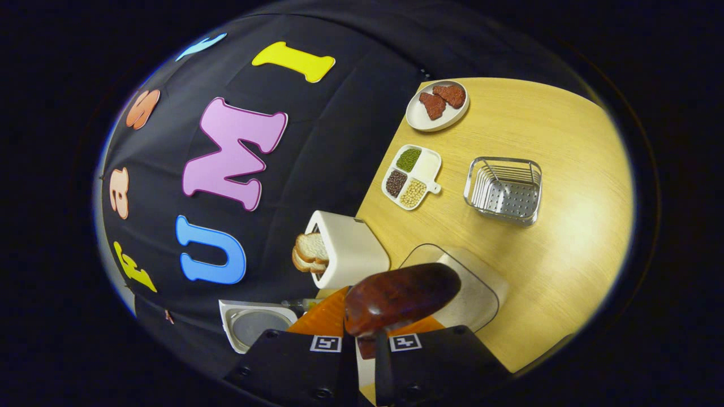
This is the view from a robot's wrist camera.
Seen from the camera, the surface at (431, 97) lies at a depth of three hundred seventy-eight millimetres.
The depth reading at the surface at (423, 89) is three hundred ninety-five millimetres.
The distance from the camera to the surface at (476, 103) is two hundred seventy-eight millimetres.
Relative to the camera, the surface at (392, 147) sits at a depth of five hundred eleven millimetres.
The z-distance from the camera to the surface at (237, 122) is three hundred ninety-seven millimetres.
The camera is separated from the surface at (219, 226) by four hundred seventy-two millimetres.
